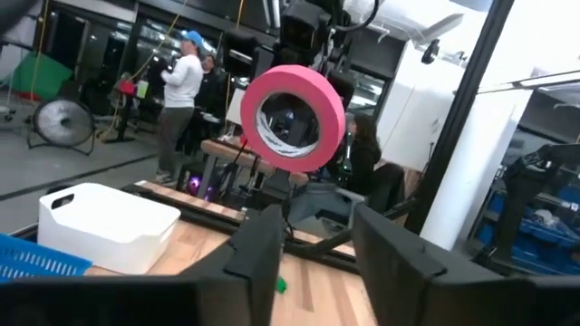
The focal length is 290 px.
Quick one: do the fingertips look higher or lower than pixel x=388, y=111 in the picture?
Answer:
lower
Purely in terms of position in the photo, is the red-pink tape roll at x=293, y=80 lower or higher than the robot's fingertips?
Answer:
higher
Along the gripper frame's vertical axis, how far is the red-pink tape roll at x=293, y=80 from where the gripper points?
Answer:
up by 36 mm
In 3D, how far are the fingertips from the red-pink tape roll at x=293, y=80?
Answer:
211 mm
